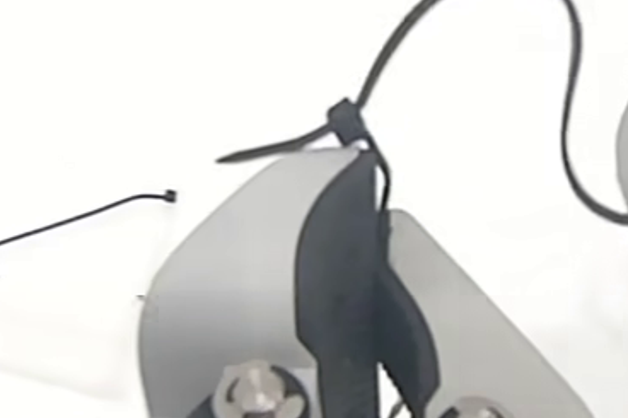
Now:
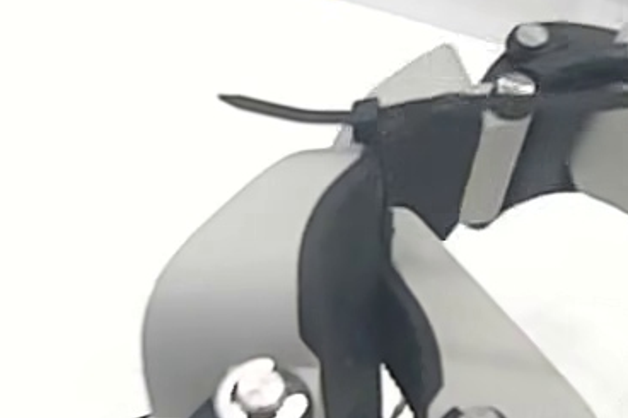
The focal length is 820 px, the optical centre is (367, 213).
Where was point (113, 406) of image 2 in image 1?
[31, 208]
